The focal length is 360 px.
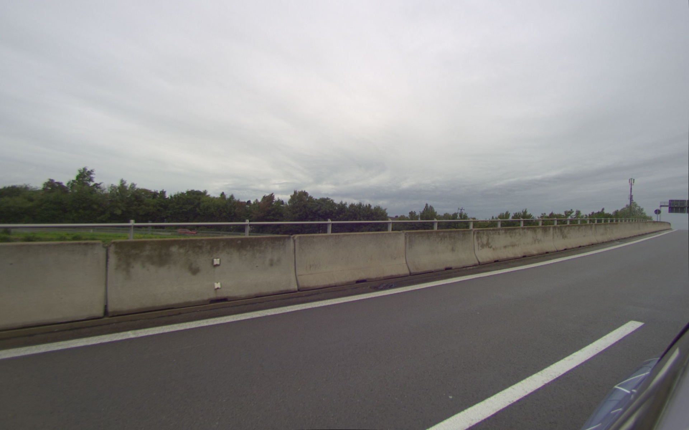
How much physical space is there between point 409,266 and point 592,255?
9.11 metres

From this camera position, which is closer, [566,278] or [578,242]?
[566,278]

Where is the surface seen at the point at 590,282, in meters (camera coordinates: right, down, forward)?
(5.49, 1.52, 7.81)

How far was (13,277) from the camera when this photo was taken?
14.8 ft

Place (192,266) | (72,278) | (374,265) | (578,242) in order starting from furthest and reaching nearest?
1. (578,242)
2. (374,265)
3. (192,266)
4. (72,278)

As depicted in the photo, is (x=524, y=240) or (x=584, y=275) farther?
(x=524, y=240)

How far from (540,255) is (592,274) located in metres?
3.98

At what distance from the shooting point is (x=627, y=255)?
1301cm

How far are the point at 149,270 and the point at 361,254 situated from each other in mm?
4073

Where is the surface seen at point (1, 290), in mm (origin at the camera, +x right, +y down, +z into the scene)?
(-4195, 952, 4422)

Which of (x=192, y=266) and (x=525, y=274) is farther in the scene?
(x=525, y=274)

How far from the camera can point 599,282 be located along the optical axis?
7736 mm

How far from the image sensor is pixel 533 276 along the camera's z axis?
867cm

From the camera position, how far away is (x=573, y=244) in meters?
15.3

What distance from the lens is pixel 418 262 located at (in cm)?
873

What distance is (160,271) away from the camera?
214 inches

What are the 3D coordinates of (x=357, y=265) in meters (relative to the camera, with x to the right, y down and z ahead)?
(0.39, 1.13, 7.64)

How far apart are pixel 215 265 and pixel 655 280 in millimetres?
9563

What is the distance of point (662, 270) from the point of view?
31.6 feet

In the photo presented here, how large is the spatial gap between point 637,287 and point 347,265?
595cm

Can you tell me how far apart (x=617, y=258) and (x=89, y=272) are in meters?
15.1

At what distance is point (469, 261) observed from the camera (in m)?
9.94

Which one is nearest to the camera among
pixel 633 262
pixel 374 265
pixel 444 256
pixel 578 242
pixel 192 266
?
pixel 192 266
